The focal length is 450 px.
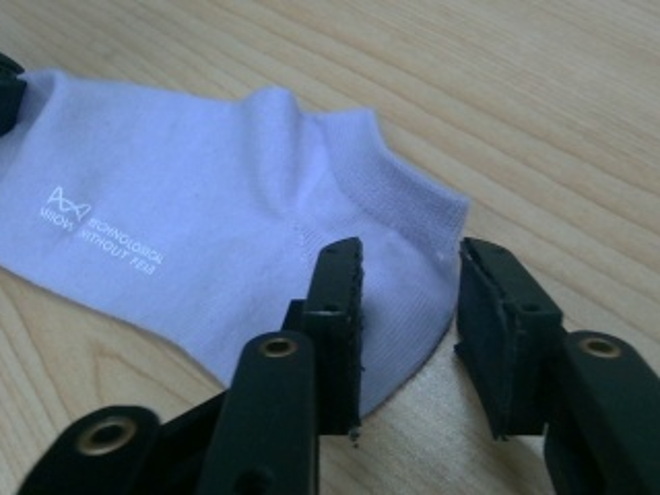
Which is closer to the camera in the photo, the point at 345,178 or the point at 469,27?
the point at 345,178

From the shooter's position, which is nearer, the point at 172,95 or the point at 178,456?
the point at 178,456

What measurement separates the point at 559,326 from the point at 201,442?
5.6 centimetres

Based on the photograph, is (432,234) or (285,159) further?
(285,159)

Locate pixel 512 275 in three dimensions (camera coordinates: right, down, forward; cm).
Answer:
(3.2, 0.5, 7.6)

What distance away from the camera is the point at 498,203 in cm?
12.4

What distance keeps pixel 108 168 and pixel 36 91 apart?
43 mm

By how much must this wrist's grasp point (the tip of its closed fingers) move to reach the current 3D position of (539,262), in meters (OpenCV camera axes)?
(0.035, -0.002, 0.001)

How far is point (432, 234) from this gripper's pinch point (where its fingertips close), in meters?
0.012

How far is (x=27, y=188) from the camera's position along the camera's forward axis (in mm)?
147

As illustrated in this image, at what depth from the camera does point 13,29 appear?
0.224 m

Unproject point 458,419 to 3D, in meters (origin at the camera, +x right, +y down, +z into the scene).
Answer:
(0.029, 0.039, 0.098)

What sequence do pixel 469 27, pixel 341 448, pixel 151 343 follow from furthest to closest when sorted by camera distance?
pixel 469 27
pixel 151 343
pixel 341 448

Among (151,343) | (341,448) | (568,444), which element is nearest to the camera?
(568,444)

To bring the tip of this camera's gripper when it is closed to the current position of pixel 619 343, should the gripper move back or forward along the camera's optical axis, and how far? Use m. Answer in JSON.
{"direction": "back", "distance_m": 0.047}

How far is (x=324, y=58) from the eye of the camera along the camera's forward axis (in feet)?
0.558

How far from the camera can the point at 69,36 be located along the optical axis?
0.212 m

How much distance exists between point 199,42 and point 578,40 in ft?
0.485

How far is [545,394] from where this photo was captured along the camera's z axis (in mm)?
68

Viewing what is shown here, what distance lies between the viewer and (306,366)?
0.211 feet

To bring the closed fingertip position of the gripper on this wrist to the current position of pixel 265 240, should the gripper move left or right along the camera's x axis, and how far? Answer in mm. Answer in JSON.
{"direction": "left", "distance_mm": 37}

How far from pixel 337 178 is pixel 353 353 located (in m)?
0.067

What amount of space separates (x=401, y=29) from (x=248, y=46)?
0.061 metres

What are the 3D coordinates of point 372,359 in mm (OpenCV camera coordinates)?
(10, 27, 105)

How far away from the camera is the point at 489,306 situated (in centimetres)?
7.4

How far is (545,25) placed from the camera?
156mm
